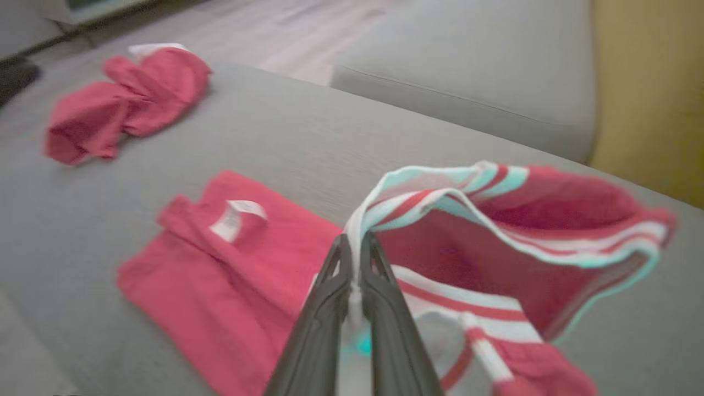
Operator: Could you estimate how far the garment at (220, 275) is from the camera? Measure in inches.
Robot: The depth is 9.1 inches.
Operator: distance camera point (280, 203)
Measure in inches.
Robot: Point (280, 203) sits about 10.8 inches away.
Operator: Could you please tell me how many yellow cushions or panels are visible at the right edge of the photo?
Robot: There is one.
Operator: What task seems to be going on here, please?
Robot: Picking up or folding clothes
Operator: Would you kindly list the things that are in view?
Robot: In view are a dark gripper, red fabric items with white parts, a grey sofa-like surface, a grey cushion, something yellow at the right and a pale floor.
